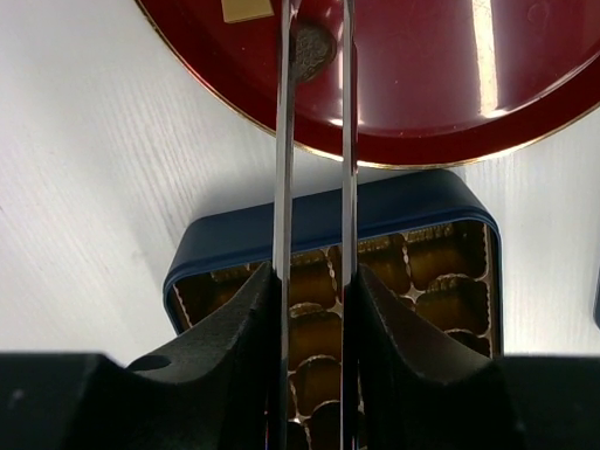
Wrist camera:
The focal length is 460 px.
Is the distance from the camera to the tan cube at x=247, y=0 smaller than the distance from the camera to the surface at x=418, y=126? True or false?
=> True
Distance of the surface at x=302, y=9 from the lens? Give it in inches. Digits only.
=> 9.0
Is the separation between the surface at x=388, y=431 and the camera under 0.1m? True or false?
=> True
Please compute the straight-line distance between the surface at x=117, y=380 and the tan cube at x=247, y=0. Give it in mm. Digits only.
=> 208
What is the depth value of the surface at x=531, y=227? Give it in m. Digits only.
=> 0.296
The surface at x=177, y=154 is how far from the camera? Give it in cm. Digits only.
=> 27.0
